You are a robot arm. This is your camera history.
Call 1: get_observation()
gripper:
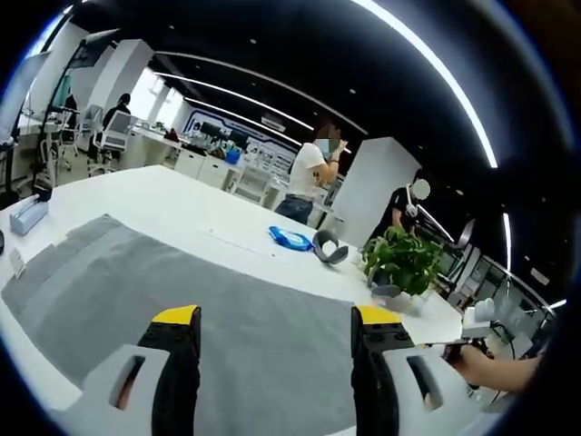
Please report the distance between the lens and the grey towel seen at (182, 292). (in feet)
0.9 ft
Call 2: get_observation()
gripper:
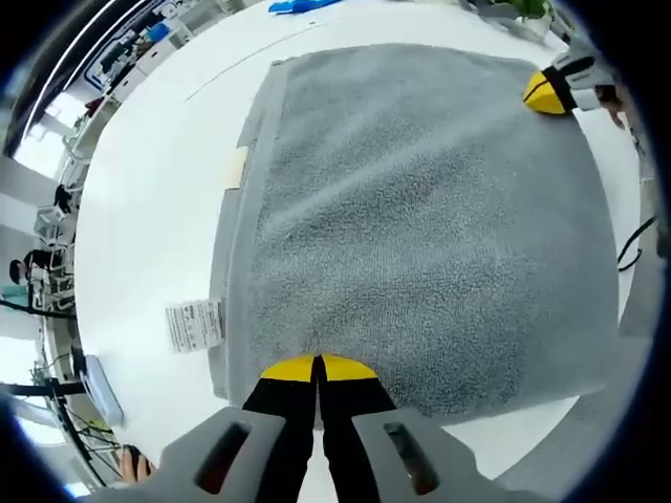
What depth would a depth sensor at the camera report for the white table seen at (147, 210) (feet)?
0.6 ft
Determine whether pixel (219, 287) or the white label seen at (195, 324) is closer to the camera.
The white label seen at (195, 324)
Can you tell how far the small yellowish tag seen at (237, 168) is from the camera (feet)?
0.5 ft
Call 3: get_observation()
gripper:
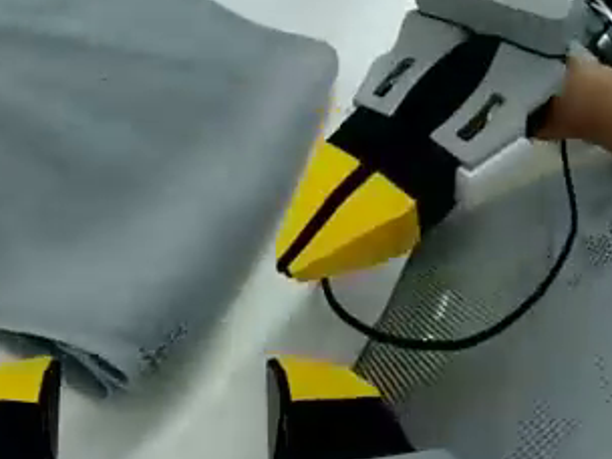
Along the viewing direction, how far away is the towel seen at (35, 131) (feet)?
0.6 ft
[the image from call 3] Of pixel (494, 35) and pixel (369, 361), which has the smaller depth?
Pixel (494, 35)
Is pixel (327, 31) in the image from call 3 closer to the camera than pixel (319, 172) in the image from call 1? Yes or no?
Yes
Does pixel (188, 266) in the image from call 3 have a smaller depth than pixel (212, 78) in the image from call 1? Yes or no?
Yes
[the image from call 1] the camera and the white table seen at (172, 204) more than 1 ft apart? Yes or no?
Yes
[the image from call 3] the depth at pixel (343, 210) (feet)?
0.5 ft
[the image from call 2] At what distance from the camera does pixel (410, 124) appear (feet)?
0.4 ft
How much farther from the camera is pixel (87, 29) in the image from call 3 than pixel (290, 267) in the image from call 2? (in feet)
0.4 ft
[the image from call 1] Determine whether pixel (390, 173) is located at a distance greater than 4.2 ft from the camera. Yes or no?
Yes
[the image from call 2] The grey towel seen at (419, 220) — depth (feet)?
0.4 ft
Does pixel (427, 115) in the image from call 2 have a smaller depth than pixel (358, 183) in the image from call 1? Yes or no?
Yes
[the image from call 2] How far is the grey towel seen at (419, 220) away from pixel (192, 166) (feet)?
0.7 ft
